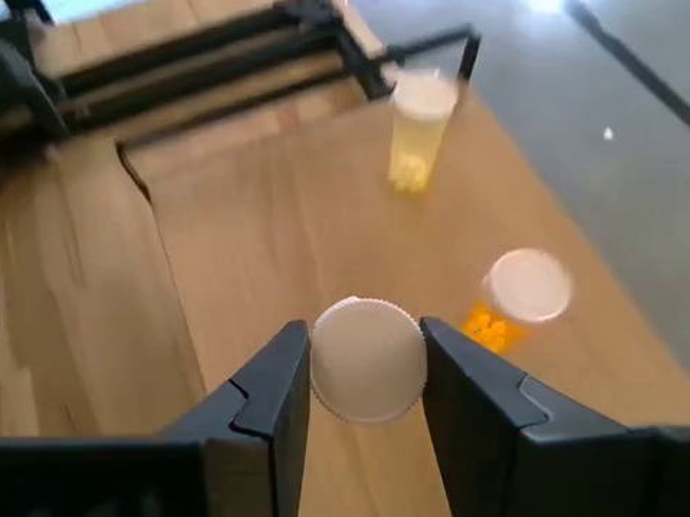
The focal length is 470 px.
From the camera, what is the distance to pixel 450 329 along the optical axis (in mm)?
98

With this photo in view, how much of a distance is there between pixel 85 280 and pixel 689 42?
6.928 feet

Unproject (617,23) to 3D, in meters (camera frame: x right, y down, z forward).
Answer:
(1.002, -0.867, 1.753)

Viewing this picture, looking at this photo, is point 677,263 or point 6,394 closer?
point 6,394

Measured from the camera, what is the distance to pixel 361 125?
0.874 feet

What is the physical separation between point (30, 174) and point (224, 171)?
0.971ft

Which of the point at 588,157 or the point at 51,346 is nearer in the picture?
the point at 51,346

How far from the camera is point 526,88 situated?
1.606m

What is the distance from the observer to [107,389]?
0.342 meters

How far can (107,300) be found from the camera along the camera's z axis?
37.4 centimetres

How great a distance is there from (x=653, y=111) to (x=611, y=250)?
0.579 m

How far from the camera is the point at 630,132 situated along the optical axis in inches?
59.97

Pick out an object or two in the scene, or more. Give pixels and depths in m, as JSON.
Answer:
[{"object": "white-capped orange bottle", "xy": [367, 358], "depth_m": 0.098}]

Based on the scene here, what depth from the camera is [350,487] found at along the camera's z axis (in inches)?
7.28

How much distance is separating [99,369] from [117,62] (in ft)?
1.040

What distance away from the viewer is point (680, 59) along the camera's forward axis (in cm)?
167.0

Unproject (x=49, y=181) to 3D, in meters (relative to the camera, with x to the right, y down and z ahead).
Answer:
(-0.280, -0.073, 0.425)

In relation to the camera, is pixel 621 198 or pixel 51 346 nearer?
pixel 51 346
